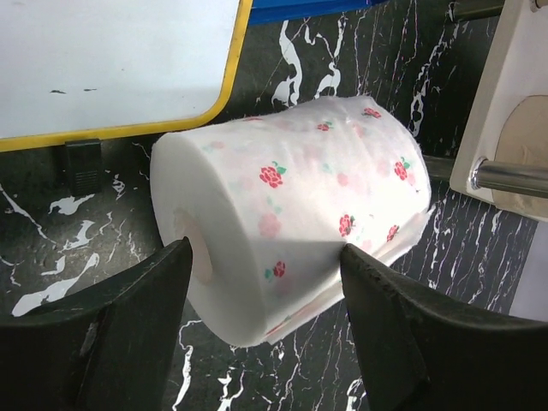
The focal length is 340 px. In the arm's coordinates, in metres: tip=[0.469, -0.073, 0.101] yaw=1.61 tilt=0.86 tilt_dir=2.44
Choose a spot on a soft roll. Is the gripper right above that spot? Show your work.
Soft roll: pixel (295, 193)
Where the gripper would land: (263, 250)
Error right in the picture ≈ 0.003 m
Error up in the picture ≈ 0.029 m
Picture right, in the arm's axes = (cos(yaw), sin(yaw)) = (cos(1.61), sin(1.61)) = (-0.039, 0.999)
Picture up, in the arm's axes = (-sin(yaw), cos(yaw)) = (-0.999, -0.039)
Move = error right * picture right + error up * picture up = 0.003 * (-0.039, 0.999) + 0.029 * (-0.999, -0.039) = (-0.029, 0.002) m
Goal = tip + move = (0.469, -0.073) + (-0.029, 0.002) = (0.440, -0.071) m
Length of the move = sqrt((-0.029)^2 + 0.002^2) = 0.029 m
Lined up (within 0.02 m)? 0.029 >= 0.02, so no
